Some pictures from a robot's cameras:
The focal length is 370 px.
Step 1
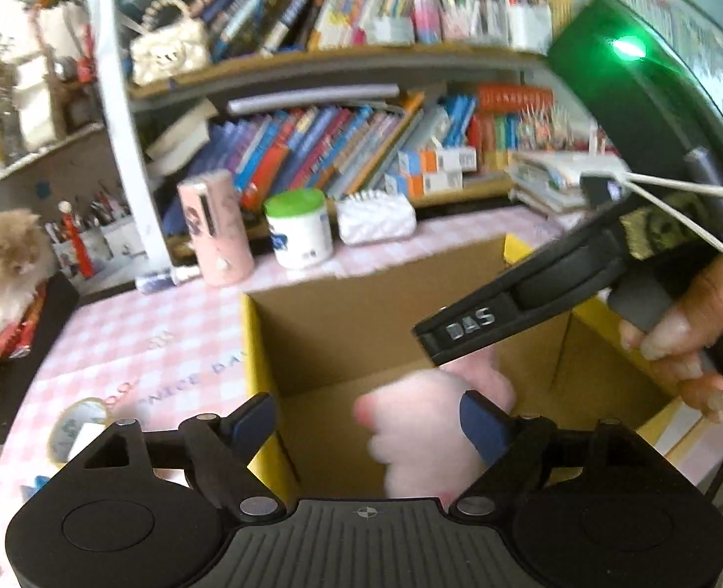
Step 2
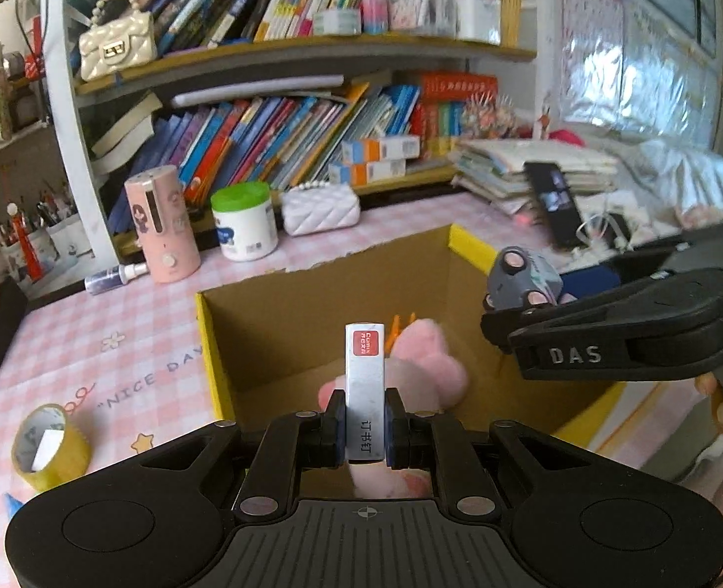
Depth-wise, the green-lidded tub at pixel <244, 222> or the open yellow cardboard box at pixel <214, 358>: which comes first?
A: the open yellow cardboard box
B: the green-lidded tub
A

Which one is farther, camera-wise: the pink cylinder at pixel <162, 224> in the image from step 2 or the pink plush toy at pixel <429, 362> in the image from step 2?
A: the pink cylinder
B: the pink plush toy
A

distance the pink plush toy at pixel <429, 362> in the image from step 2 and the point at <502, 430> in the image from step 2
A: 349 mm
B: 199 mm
B

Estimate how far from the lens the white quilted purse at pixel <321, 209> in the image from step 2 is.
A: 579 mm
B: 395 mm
A

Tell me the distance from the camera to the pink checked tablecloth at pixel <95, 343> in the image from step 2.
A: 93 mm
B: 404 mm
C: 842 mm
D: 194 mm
B

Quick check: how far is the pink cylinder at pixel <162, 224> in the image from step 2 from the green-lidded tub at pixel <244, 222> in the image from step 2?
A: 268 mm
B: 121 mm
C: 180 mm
B

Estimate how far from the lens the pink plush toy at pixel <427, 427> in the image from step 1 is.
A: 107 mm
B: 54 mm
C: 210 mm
C

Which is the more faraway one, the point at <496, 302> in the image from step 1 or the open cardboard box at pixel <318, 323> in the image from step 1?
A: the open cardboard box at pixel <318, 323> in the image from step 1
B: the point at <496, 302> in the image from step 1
A

